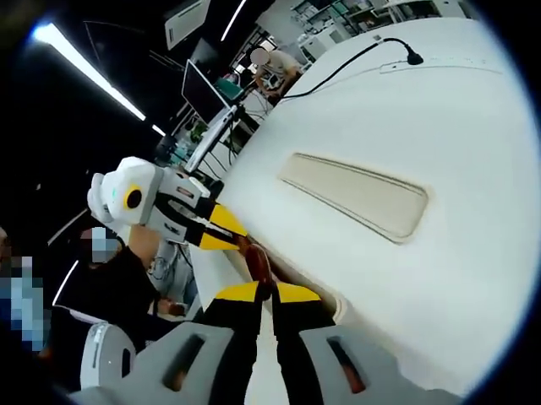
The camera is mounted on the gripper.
Input: What's the distance to the spot at <281, 59> from the camera position? Answer in a sentence.
Output: From the viewpoint of this photo, the spot at <281, 59> is 149.1 centimeters away.
Input: What's the distance to the spot at <360, 155> from the camera position? Answer in a sentence.
Output: From the viewpoint of this photo, the spot at <360, 155> is 19.2 centimeters away.
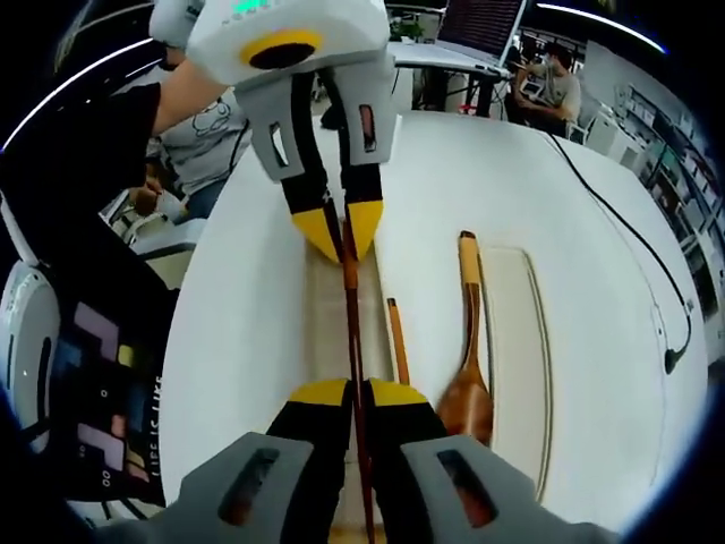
Input: What's the distance to the spot at <162, 358> from the camera position? Answer in a sentence.
Output: From the viewpoint of this photo, the spot at <162, 358> is 19.3 centimeters away.
Input: What's the distance to the spot at <313, 262> from the camera position? Answer in a sentence.
Output: From the viewpoint of this photo, the spot at <313, 262> is 18.8 centimeters away.
